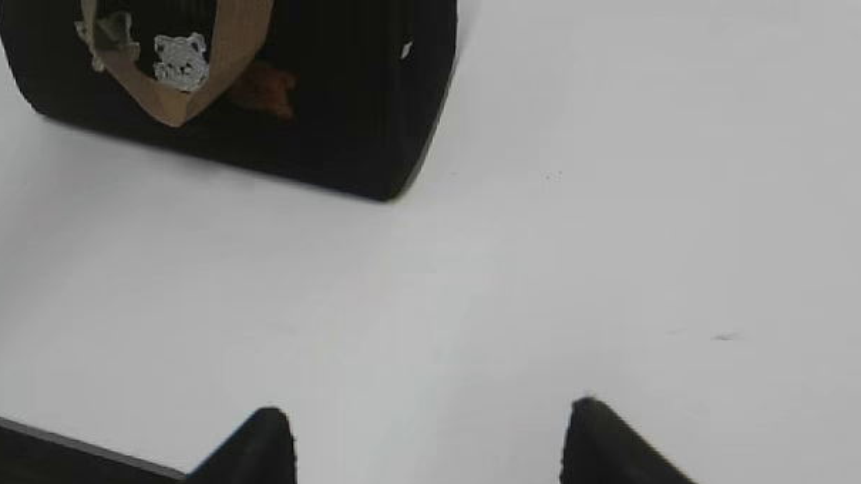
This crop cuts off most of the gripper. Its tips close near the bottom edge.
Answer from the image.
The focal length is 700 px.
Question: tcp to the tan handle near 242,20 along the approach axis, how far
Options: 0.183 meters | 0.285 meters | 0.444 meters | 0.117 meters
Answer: 0.285 meters

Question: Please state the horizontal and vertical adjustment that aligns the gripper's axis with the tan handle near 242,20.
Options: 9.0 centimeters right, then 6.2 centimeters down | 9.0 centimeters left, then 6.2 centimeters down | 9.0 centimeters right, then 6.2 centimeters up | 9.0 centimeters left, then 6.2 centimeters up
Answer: 9.0 centimeters left, then 6.2 centimeters up

